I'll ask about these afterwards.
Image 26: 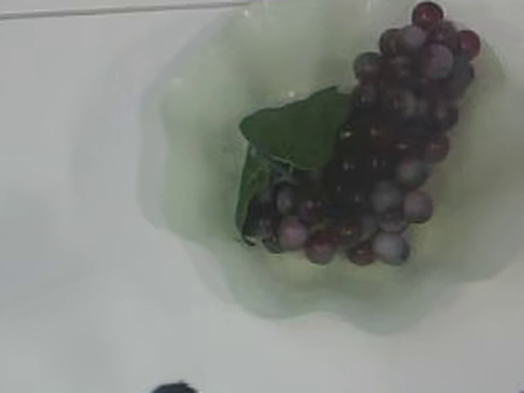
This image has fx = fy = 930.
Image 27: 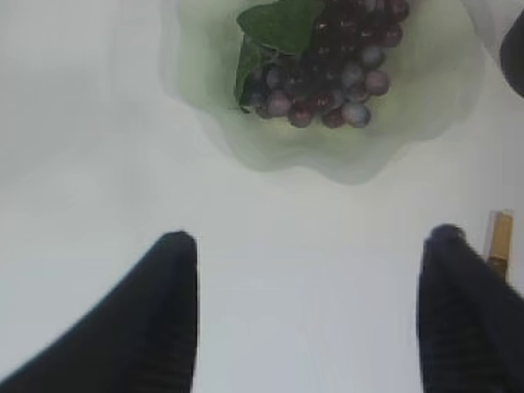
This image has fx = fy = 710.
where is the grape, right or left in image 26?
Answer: right
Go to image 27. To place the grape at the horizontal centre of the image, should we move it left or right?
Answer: left
